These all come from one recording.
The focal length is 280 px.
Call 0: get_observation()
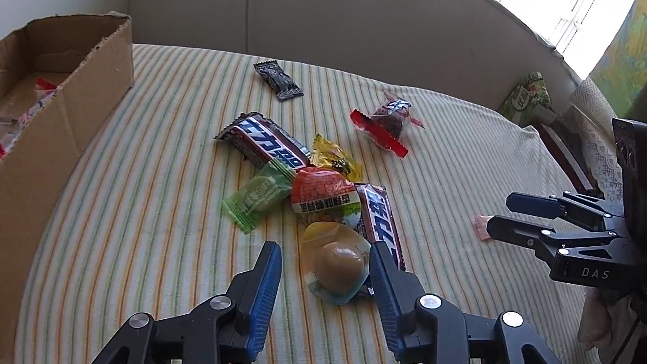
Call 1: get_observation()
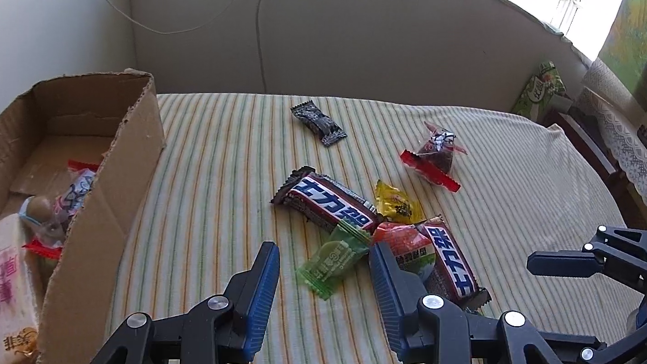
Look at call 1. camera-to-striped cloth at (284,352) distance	12.5 centimeters
